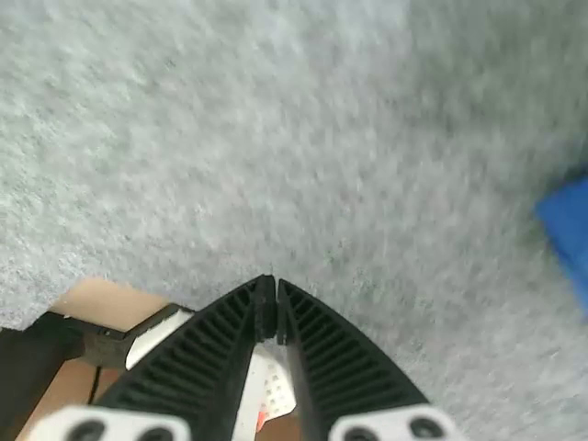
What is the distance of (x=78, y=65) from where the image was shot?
0.159 m

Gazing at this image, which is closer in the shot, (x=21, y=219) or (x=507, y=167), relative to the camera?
(x=507, y=167)

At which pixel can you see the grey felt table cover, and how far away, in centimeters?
[276,138], 16.8 centimeters

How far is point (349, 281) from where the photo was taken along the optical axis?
20.3 cm

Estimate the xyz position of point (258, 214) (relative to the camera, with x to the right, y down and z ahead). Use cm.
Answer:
(-2.0, -0.3, 18.9)

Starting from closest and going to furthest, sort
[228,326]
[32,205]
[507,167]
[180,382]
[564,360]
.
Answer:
[180,382] < [228,326] < [507,167] < [32,205] < [564,360]

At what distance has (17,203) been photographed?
0.652 ft

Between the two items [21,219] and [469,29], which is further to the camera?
[21,219]

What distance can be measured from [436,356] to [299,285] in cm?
8.9

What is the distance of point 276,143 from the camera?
0.557ft

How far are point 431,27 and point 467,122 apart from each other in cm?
3.8

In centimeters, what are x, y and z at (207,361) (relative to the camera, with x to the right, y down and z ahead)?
(-2.2, 3.2, 9.4)

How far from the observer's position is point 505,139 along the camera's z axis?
0.523 feet

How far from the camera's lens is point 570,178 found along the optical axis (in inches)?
6.56

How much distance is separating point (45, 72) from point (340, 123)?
4.61 inches

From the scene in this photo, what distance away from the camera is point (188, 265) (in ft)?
0.678

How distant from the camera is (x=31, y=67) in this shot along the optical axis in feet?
0.530

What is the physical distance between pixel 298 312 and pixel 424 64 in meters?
0.097
